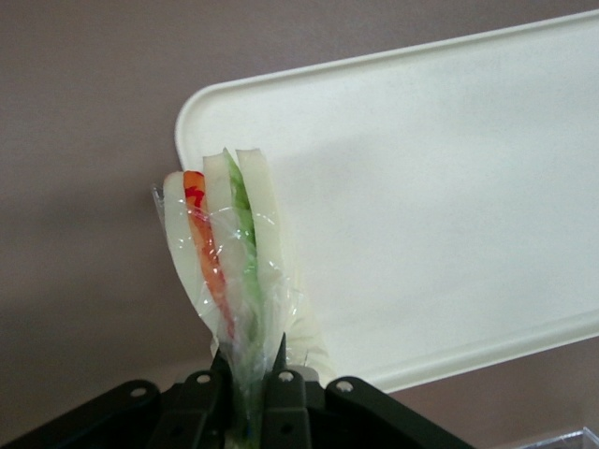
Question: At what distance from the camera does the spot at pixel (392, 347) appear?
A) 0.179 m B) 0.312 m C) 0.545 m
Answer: B

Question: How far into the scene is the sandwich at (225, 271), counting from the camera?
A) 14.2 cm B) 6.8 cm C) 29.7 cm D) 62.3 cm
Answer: A

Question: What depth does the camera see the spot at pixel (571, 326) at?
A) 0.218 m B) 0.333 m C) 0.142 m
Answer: B

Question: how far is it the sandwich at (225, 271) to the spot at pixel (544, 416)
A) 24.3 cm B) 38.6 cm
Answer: B

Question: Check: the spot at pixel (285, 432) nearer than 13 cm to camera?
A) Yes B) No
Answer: A

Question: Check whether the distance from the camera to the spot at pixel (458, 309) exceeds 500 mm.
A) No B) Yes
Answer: A

